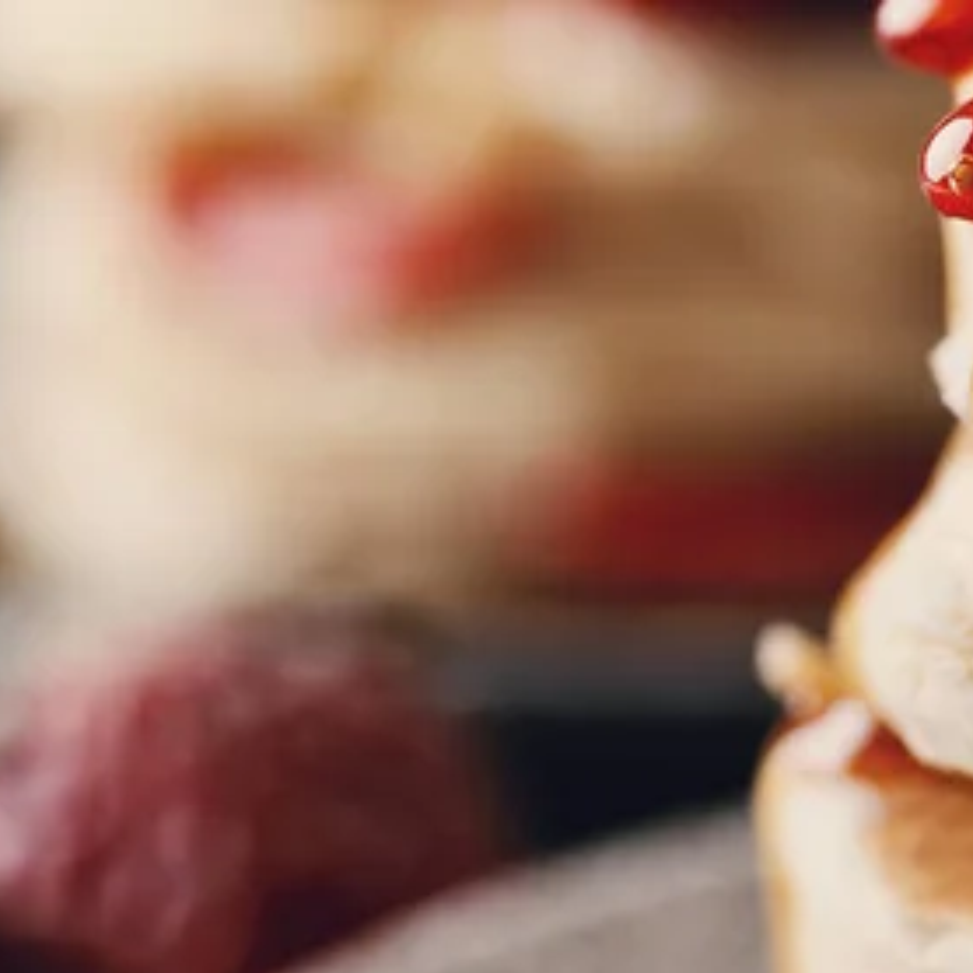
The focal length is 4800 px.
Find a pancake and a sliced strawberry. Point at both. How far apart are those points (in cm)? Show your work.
Pancake: pixel (414, 404), depth ≈ 42.2 cm
Sliced strawberry: pixel (341, 236), depth ≈ 42.3 cm
Difference across the image ≈ 1.6 cm
Depth difference = 42.3 - 42.2 = 0.1 cm
Distance = sqrt(difference across the image^2 + depth difference^2) = sqrt(1.6^2 + 0.1^2) = 1.6 cm
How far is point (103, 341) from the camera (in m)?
0.444
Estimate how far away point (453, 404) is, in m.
0.420
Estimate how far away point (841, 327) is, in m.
0.414
